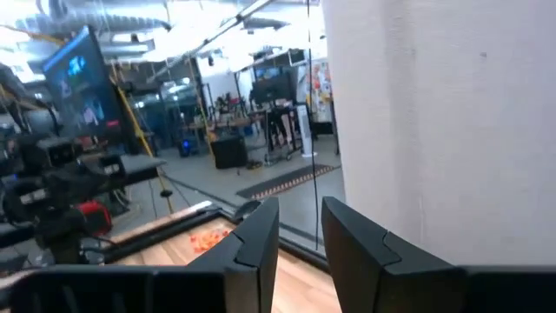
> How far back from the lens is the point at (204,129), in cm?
477.5 centimetres.
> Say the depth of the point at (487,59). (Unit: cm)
11.1 centimetres.
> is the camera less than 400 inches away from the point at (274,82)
Yes.
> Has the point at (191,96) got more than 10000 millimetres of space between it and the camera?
No.
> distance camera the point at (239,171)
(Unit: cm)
443.6 centimetres.
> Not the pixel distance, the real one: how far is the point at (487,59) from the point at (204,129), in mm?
4863 millimetres.
